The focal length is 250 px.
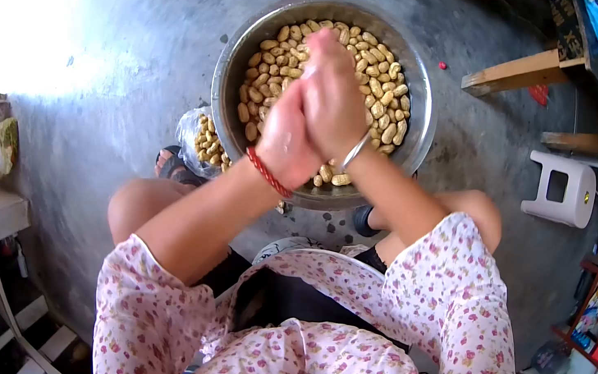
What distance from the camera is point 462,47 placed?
692 millimetres

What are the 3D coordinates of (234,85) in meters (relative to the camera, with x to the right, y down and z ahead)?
(-0.102, -0.158, 0.367)

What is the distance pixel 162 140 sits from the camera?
2.370ft

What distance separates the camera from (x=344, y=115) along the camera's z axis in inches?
9.32

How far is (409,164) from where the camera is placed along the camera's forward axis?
36.3 cm

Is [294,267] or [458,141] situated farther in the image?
[458,141]

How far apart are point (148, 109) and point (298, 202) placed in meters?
0.671

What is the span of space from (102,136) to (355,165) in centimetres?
92.8

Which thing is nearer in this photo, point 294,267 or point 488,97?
point 294,267

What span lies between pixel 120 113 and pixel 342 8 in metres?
0.779

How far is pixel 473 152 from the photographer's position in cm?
75.8

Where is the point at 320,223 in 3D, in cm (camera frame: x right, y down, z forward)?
(6.8, 11.4, 78.2)

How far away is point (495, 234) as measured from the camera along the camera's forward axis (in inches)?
10.47

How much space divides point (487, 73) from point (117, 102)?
1236 mm

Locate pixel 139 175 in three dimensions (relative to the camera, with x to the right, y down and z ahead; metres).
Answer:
(-0.535, -0.042, 0.728)

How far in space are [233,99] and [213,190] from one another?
0.199 meters

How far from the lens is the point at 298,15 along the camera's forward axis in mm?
377

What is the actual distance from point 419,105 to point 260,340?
40.5 cm

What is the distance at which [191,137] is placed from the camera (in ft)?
2.247

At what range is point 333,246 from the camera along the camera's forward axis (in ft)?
2.597
